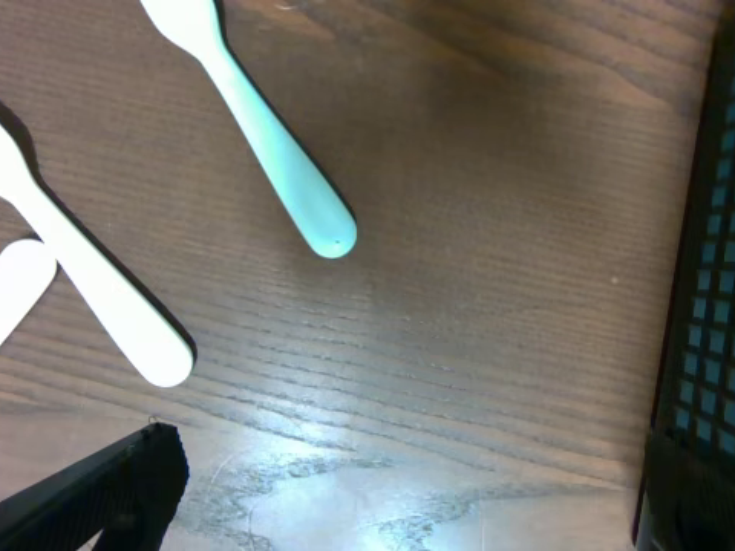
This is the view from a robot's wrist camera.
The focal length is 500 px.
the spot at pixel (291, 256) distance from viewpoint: 8.9in
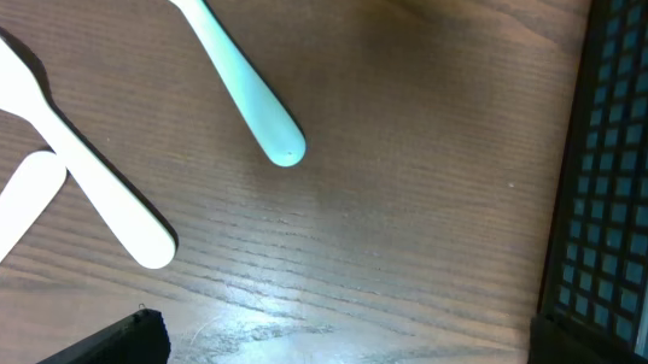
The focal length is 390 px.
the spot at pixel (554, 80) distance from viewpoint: 8.9in
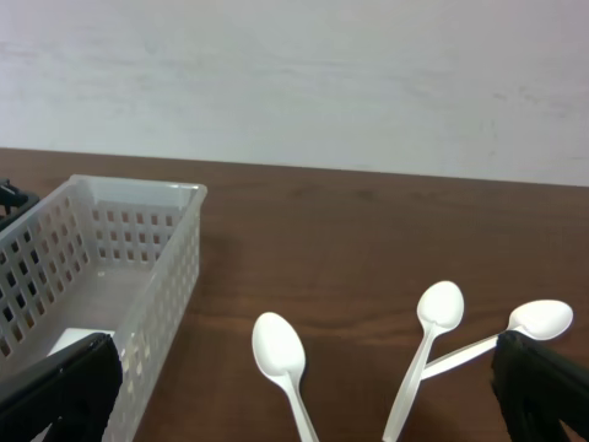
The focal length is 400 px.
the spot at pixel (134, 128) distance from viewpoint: 23.3in
